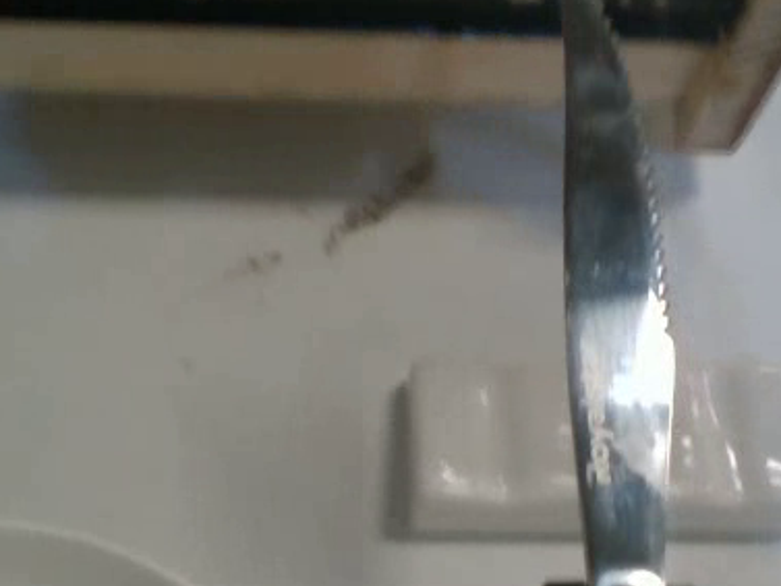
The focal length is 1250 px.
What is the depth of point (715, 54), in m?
0.315
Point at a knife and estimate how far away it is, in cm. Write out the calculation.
Pixel: (618, 346)
Opposite edges: (568, 334), (666, 330)
Size in the image = √((666 - 568)² + (334 - 330)²) = 98 px
Real size ≈ 1.4 cm
Depth = focal length × real size / size in the image = 1250 × 1.4 / 98 = 17.9 cm
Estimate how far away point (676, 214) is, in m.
0.367
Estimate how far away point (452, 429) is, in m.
0.315
